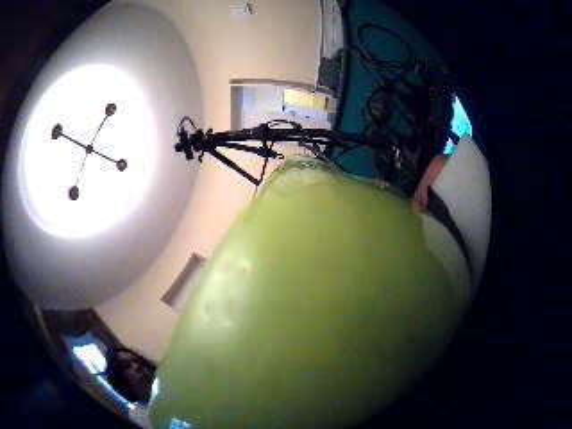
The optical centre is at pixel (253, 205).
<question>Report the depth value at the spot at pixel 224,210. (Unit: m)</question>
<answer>4.48 metres</answer>
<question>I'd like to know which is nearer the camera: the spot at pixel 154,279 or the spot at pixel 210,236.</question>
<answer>the spot at pixel 154,279</answer>
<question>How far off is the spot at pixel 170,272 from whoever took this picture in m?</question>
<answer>3.47 metres</answer>
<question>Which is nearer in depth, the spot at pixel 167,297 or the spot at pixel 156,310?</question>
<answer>the spot at pixel 156,310</answer>
